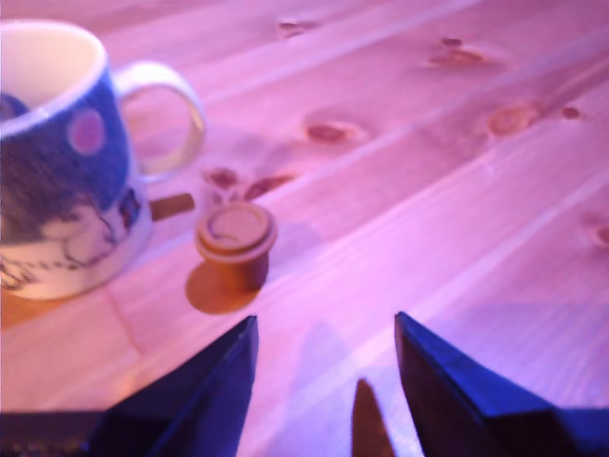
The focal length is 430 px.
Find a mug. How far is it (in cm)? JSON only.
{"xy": [57, 163], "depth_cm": 13.4}
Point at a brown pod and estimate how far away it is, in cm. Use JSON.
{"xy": [235, 249], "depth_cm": 15.2}
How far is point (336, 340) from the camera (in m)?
0.161
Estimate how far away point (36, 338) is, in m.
0.163
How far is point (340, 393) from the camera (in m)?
0.148
